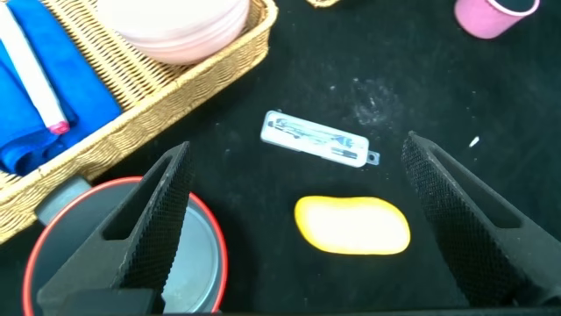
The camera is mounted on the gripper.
Prompt: how big is the yellow mango-like fruit @ [349, 225] lengthwise
1: 11.3 centimeters 2: 1.3 centimeters 3: 5.5 centimeters 4: 2.6 centimeters
Response: 1: 11.3 centimeters

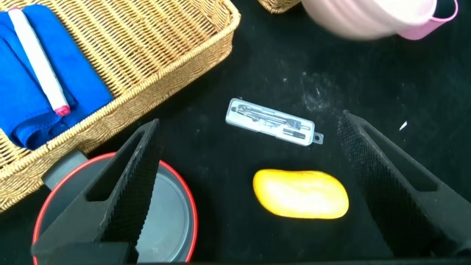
Prompt: how big is the white case @ [249, 116] lengthwise
1: 14.5 centimeters 2: 31.5 centimeters
Response: 1: 14.5 centimeters

